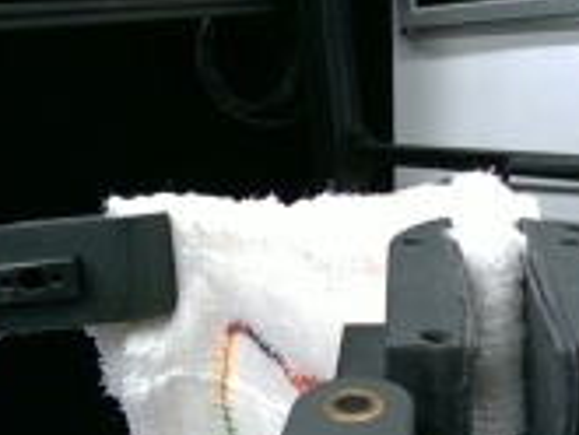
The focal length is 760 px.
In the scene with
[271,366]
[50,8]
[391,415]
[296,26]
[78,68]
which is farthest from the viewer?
[296,26]

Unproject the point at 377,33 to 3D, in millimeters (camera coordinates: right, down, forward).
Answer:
(178, -363, 1504)

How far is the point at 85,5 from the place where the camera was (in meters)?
1.33

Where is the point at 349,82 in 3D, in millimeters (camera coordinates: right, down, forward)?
(127, -274, 1556)

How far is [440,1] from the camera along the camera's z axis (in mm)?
1647

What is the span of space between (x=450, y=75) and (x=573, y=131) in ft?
1.08

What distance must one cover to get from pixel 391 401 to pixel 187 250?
0.11 meters

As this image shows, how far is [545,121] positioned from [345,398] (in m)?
1.55

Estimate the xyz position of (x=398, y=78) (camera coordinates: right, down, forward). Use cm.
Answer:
(26.4, -33.0, 180.6)

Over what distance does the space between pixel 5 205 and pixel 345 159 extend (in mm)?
631

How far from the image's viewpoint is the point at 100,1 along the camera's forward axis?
134.8 centimetres

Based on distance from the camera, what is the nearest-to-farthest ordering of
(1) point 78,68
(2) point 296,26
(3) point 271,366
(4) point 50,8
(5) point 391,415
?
1. (5) point 391,415
2. (3) point 271,366
3. (4) point 50,8
4. (1) point 78,68
5. (2) point 296,26

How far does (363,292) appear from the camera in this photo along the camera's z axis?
0.14 m

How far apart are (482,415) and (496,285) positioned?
0.02 m

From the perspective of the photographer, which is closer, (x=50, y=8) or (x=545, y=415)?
(x=545, y=415)

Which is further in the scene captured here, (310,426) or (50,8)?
(50,8)

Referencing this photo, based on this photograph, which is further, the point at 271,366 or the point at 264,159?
the point at 264,159

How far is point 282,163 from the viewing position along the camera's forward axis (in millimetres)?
1723

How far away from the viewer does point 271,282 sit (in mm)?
154

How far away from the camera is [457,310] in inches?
3.32

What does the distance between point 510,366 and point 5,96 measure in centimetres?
135.9

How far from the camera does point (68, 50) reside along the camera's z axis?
1.41 meters

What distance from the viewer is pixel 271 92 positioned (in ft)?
5.43
